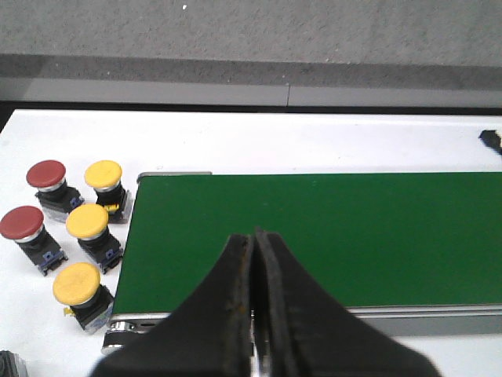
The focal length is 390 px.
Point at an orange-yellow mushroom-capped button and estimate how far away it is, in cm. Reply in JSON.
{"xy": [88, 220], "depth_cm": 36.8}
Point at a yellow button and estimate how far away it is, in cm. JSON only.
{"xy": [75, 286], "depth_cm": 32.7}
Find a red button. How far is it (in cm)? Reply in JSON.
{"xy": [21, 223], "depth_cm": 36.4}
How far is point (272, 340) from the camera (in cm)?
6.7
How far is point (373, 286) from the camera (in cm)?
33.9
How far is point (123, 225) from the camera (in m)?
0.45
